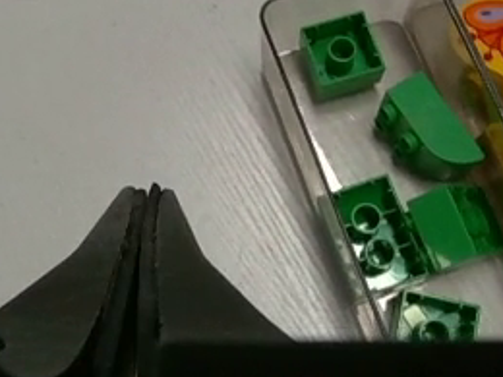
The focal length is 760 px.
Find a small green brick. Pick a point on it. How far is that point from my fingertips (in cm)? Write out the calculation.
Where the fingertips would meet: pixel (148, 207), depth ≈ 14.9 cm
Small green brick: pixel (341, 49), depth ≈ 36.5 cm
Forward = object depth - fingertip depth = 36.5 - 14.9 = 21.6 cm
Right of the fingertips ≈ 8.4 cm
Down from the fingertips ≈ -5.2 cm
Total distance = sqrt(forward^2 + right^2 + down^2) = sqrt(21.6^2 + 8.4^2 + (-5.2)^2) = 23.8 cm
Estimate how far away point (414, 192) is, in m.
0.355
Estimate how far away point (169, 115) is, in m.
0.382
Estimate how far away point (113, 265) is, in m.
0.102
